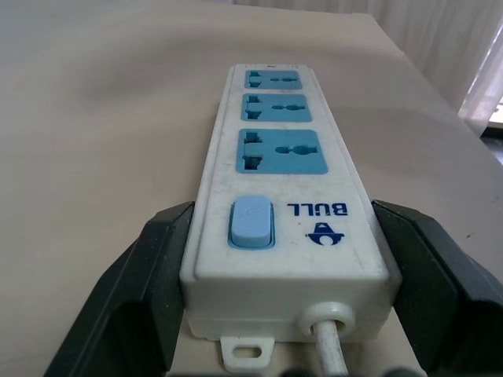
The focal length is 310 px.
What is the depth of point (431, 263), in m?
0.067
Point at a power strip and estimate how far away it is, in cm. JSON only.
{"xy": [287, 250], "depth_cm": 8.3}
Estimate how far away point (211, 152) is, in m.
0.127
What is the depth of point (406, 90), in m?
0.267
